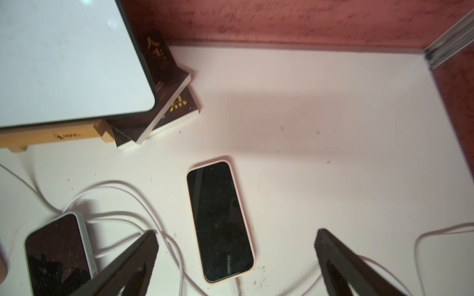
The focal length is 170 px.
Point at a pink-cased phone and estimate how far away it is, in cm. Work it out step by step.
Position in the image: (220, 221)
Edge pixels: (194, 226), (243, 216)
Size in pixels = sqrt((243 - 194)^2 + (226 - 216)^2) = 50 px
Physical size ≈ 7.5 cm
Distance from the camera = focal length * physical size / size in pixels = 170 * 7.5 / 50 = 25.5 cm
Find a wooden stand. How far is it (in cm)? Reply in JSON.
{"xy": [51, 135], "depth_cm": 24.1}
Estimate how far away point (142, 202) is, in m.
0.265
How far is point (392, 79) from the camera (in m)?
0.331
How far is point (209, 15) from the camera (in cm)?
33.2
